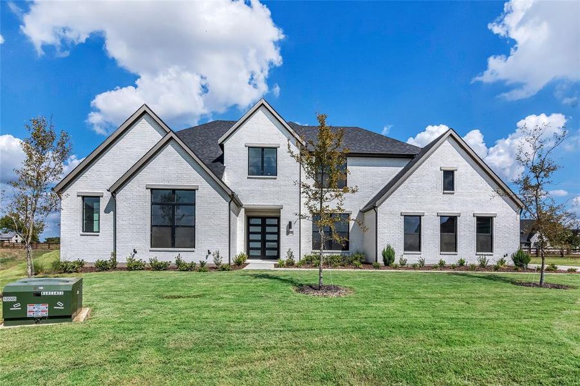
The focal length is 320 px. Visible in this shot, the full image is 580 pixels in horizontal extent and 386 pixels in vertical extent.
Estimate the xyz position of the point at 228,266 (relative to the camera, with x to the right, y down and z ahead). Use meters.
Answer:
(-2.83, 3.38, 14.54)

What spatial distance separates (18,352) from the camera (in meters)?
5.19

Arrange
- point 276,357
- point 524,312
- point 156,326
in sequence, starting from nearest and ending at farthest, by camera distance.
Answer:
point 276,357 → point 156,326 → point 524,312

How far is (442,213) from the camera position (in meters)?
17.7

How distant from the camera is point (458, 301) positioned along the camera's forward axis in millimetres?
8773

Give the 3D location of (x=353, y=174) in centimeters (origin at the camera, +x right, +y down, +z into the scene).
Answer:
(389, -112, 1939)

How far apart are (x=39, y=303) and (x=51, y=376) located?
8.53ft

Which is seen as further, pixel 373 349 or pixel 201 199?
pixel 201 199

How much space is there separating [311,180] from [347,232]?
381 centimetres

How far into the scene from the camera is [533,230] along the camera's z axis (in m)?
12.6

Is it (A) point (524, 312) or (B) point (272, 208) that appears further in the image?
(B) point (272, 208)

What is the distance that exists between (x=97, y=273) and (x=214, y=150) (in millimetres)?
9109

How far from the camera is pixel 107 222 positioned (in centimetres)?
1596

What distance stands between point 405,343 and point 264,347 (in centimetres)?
247

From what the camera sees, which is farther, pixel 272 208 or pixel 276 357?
pixel 272 208

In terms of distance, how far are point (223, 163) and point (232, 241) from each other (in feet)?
15.8

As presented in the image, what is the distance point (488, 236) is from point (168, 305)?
56.9 ft

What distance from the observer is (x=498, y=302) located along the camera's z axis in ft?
28.7

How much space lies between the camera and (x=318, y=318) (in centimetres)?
693

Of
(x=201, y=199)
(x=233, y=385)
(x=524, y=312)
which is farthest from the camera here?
(x=201, y=199)

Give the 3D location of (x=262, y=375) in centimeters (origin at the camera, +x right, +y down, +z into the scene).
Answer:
(-40, 262, 455)

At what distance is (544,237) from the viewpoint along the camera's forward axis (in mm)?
12258

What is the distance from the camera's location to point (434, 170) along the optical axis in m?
17.9
